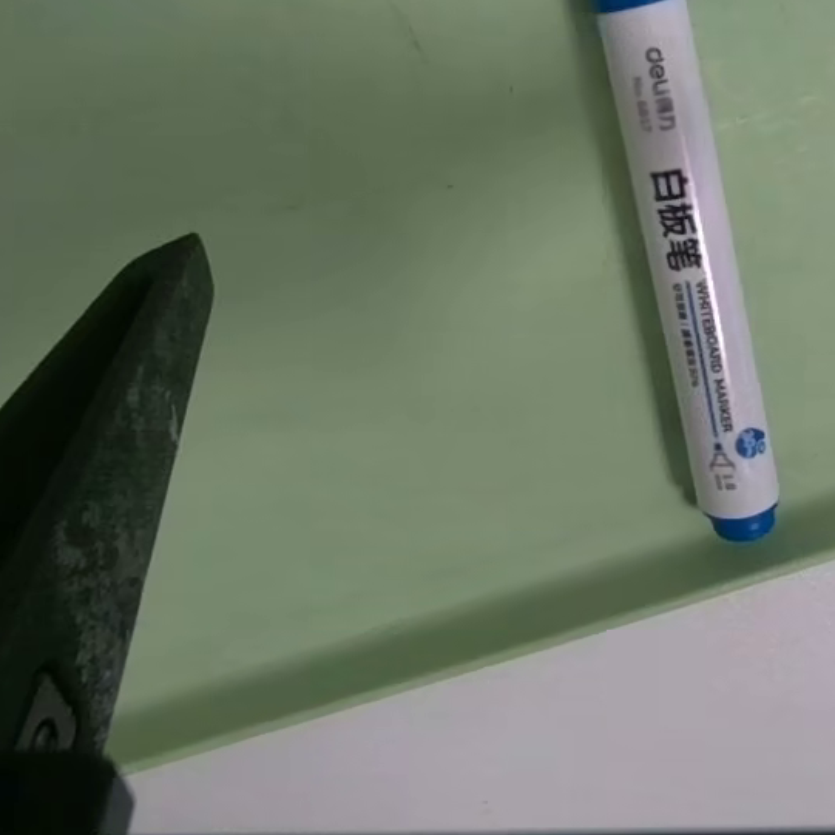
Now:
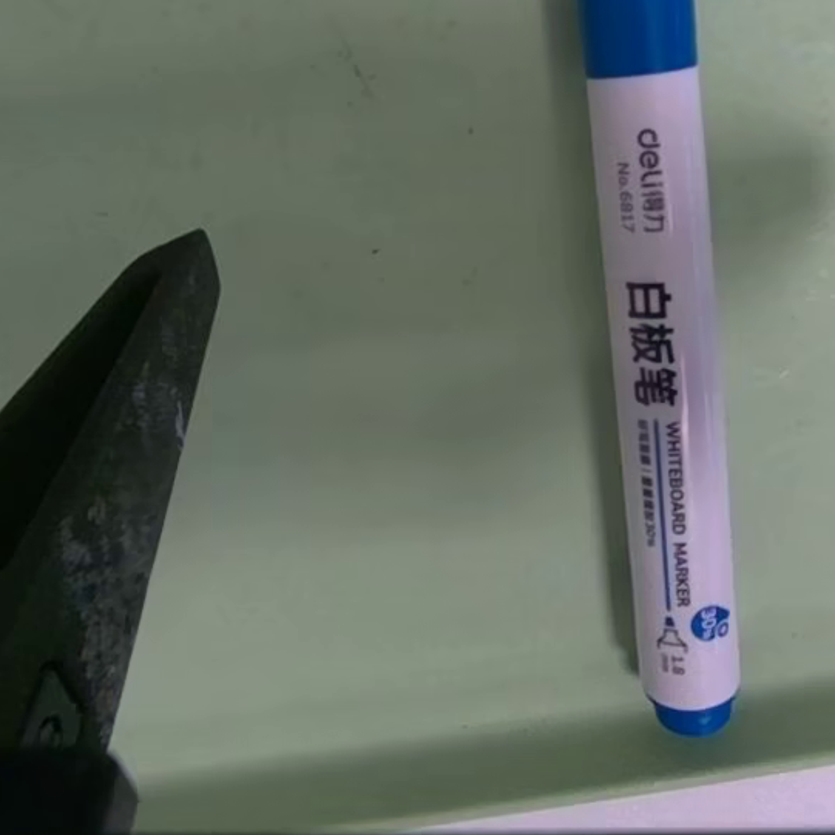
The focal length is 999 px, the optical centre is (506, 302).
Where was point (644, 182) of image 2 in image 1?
[655, 91]
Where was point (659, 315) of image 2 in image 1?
[680, 196]
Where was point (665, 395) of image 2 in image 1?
[693, 260]
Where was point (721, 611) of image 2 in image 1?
[757, 432]
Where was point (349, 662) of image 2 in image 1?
[457, 524]
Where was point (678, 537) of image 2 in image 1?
[717, 375]
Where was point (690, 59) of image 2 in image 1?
out of view
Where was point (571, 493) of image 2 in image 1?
[622, 357]
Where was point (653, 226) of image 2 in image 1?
[666, 124]
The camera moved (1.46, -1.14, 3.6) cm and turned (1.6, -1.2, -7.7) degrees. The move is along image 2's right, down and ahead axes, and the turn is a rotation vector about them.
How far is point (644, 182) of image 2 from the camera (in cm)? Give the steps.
Match in image 1: (655, 91)
Lens distortion: small
Without the rotation = (655, 91) rotated by (-1.6, 1.2, 7.7) degrees = (701, 142)
Shift in x = 701 − 644 = 57 px
Pixels from centre = 701 − 506 = 195 px
Depth = (focal length × move right − pixels from centre × move ahead) / shift = (999 × 1.46 − 195 × 3.6) / 57 = (1458.54 − 702) / 57 = 756.54 / 57 = 13.3 cm
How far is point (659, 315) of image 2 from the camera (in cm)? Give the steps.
Match in image 1: (680, 196)
Lens distortion: small
Without the rotation = (680, 196) rotated by (-1.6, 1.2, 7.7) degrees = (712, 249)
Shift in y = 249 − 315 = -66 px
Pixels from centre = 249 − 302 = -53 px
Depth = (focal length × move down − pixels from centre × move ahead) / shift = (999 × (-1.14) − (-53) × 3.6) / (-66) = (-1138.86 − (-190.8)) / (-66) = -948.06 / (-66) = 14.4 cm
